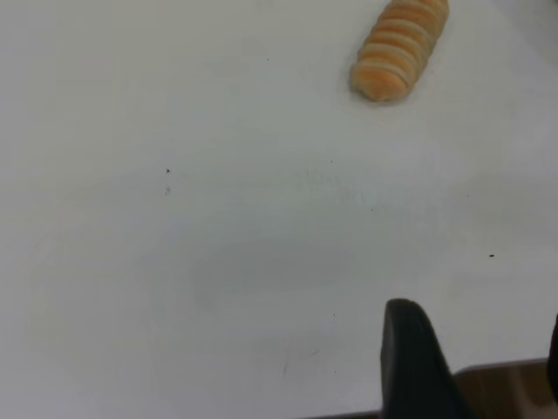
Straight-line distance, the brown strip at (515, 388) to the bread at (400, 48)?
Roughly 316 millimetres
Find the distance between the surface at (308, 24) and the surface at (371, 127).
Roughly 151 millimetres
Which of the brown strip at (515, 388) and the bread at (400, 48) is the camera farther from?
The bread
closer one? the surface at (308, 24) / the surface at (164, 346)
The surface at (164, 346)
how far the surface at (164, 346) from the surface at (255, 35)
Roughly 342 millimetres
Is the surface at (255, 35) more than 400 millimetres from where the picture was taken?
Yes
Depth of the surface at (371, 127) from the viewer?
Roughly 519 millimetres
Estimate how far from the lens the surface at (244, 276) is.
Roughly 449 millimetres
